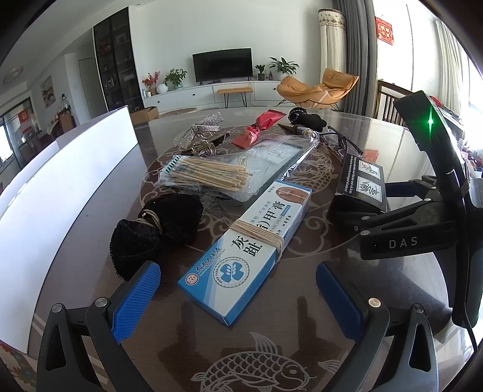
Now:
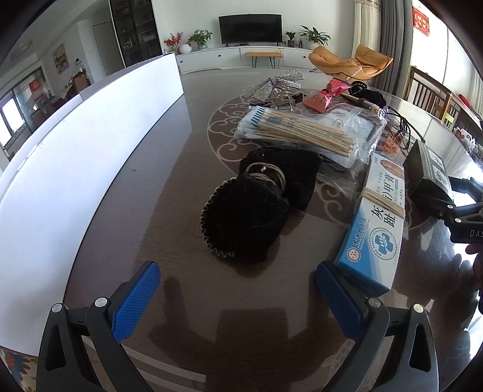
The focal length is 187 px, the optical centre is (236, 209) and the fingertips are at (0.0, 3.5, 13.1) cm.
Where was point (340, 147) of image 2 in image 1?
[230, 183]
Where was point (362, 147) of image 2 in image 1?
[270, 177]
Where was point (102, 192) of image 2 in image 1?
[63, 235]
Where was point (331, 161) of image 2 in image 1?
[228, 197]
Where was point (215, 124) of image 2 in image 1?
[149, 174]
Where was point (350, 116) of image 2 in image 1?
[271, 147]
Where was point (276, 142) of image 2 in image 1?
[185, 186]
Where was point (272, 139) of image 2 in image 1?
[182, 185]
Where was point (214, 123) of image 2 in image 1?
[149, 173]
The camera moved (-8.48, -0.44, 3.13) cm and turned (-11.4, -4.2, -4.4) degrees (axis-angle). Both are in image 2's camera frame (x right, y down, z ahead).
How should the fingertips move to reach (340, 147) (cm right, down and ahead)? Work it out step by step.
In image 1: (230, 183)
Lens distortion: too large to triangulate
Estimated depth ≈ 14.7 cm
Right of the camera ≈ 9.6 cm
Down from the camera ≈ -5.8 cm
From the fingertips = (right, down, depth) - fingertips = (9.6, -5.8, 14.7) - (0.0, 3.5, 13.1) = (9.6, -9.3, 1.6) cm
Would the fingertips close on that exact spot? no
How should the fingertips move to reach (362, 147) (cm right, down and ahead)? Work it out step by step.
In image 1: (270, 177)
Lens distortion: too large to triangulate
Estimated depth ≈ 17.0 cm
Right of the camera ≈ 14.4 cm
Down from the camera ≈ -7.1 cm
From the fingertips = (right, down, depth) - fingertips = (14.4, -7.1, 17.0) - (0.0, 3.5, 13.1) = (14.4, -10.6, 3.9) cm
Would the fingertips close on that exact spot? no
